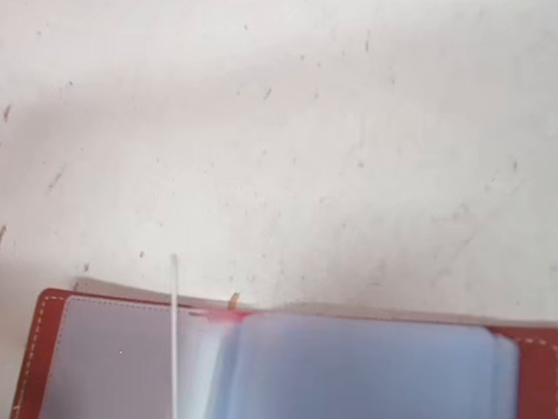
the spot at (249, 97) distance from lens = 21.2cm
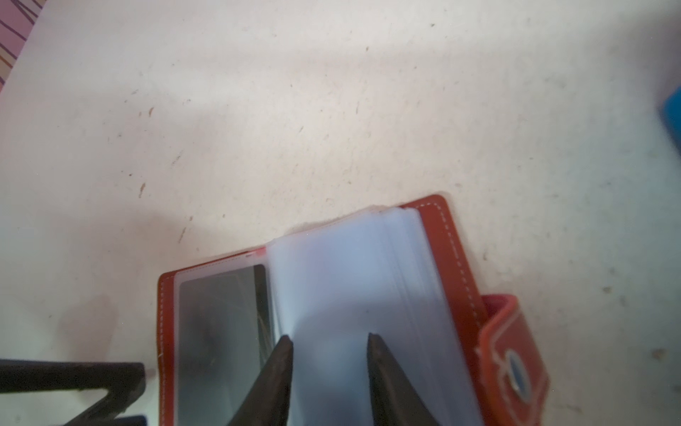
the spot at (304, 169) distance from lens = 13.2cm
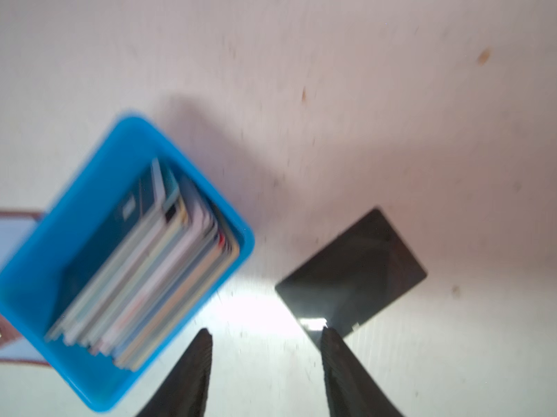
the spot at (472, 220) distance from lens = 15.3cm
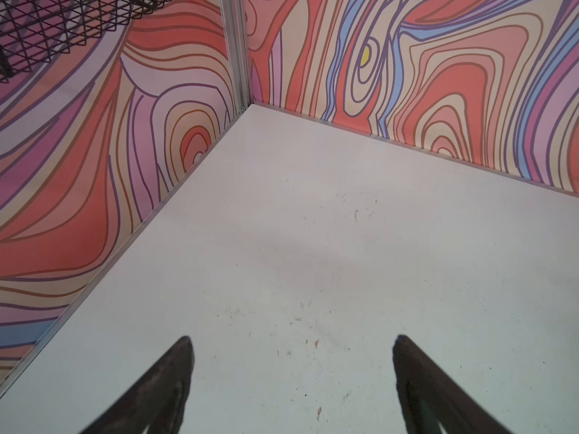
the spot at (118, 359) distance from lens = 29.2cm
